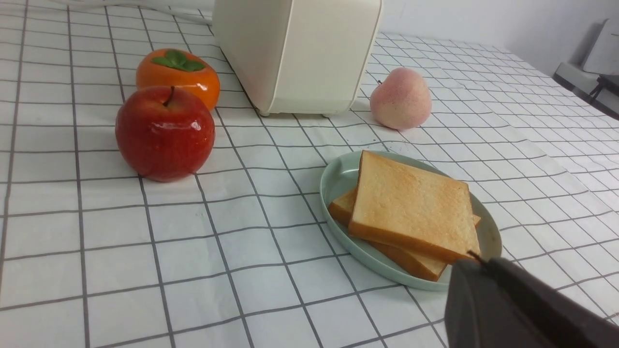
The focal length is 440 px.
what's the real distance the spot at pixel (598,106) to the spot at pixel (257,312)
[cm] Roughly is fine. -> 130cm
Is the spot at pixel (534,190) nearer than 40cm to the camera or not? Return a boolean. -> false
With the spot at pixel (248,142) as zero, what's the depth of the spot at pixel (598,106), in cm? Roughly is fine. -> 77cm
From the camera's point of view, is the spot at pixel (257,312) more than 68cm away? Return a boolean. -> false
Range to the spot at pixel (518,36), in cm? Roughly is fine. -> 114cm
So is the spot at pixel (460,317) further from the camera than 6cm, would you say? Return a boolean. -> true
